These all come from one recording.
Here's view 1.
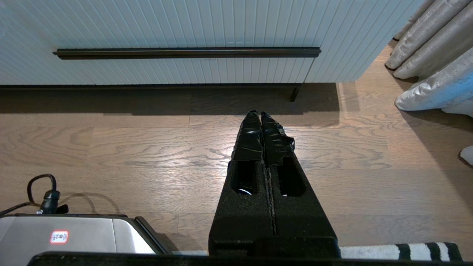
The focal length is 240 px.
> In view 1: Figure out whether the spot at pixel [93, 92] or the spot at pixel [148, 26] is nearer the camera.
The spot at pixel [148, 26].
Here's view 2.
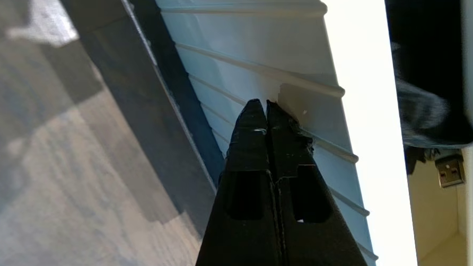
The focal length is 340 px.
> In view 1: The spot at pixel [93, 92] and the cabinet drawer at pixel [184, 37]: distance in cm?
~50.9 centimetres.
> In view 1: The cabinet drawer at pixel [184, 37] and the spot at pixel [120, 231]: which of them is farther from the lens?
The cabinet drawer at pixel [184, 37].
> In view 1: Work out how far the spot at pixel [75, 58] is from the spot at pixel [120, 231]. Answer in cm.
~40.1 centimetres.
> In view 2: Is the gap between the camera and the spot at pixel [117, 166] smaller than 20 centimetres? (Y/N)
N.
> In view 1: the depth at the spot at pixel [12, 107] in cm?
~80.0 centimetres.
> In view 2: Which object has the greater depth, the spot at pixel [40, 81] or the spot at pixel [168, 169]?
The spot at pixel [168, 169].
